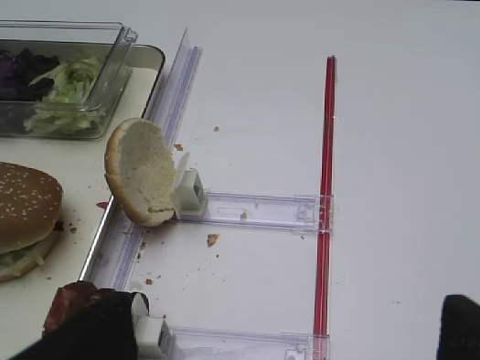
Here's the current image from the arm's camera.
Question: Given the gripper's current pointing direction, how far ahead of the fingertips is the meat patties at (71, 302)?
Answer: 142 mm.

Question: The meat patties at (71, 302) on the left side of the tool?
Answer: Yep.

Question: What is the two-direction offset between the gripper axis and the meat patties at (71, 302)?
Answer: Left 135 mm / down 87 mm.

